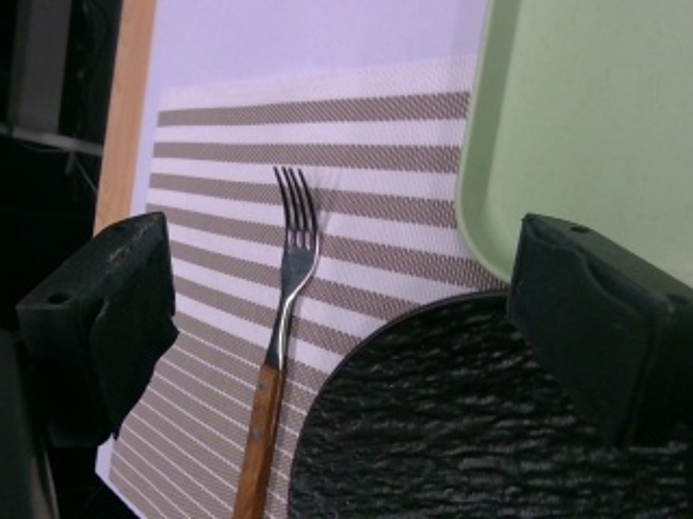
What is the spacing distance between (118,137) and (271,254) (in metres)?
0.231

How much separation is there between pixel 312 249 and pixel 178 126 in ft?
0.506

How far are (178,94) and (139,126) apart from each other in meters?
0.062

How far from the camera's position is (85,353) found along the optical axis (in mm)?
69

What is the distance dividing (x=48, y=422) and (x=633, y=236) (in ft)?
0.550

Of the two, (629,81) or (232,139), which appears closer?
(629,81)

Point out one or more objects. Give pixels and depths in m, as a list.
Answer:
- fork [278,360]: 0.251 m
- black textured plate [488,433]: 0.175 m
- green tray [633,130]: 0.159 m
- striped placemat [360,163]: 0.227 m

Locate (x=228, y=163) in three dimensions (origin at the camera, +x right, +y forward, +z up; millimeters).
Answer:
(-74, 286, 60)

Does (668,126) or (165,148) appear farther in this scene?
(165,148)

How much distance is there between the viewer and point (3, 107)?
4.103 feet

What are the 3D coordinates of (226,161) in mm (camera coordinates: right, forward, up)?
(-76, 288, 62)

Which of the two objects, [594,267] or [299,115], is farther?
[299,115]

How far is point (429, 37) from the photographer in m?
0.207

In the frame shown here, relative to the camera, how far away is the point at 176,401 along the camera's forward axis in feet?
1.024

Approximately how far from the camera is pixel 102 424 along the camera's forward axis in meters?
0.074

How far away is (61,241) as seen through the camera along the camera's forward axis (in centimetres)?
140.4

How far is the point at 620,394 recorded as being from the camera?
76 millimetres

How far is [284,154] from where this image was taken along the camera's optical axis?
257 mm
